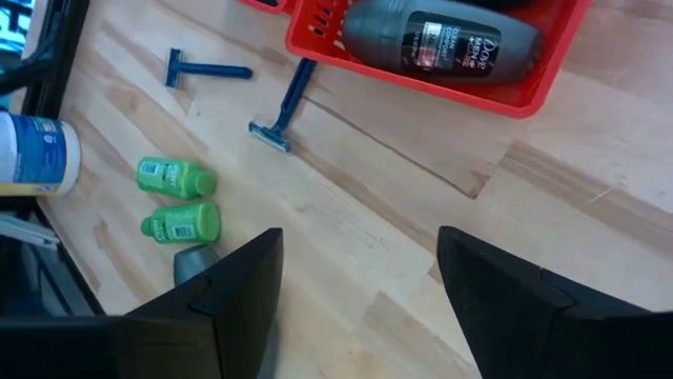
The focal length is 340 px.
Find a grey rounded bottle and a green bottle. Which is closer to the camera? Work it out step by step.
Grey rounded bottle: pixel (440, 41), depth: about 18.6 cm
Green bottle: pixel (176, 178), depth: about 32.2 cm
Depths: 18.6 < 32.2
Closer: grey rounded bottle
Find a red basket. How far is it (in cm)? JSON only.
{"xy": [313, 36], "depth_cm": 22.5}
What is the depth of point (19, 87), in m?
0.467
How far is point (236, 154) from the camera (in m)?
0.318
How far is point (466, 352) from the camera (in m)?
0.213
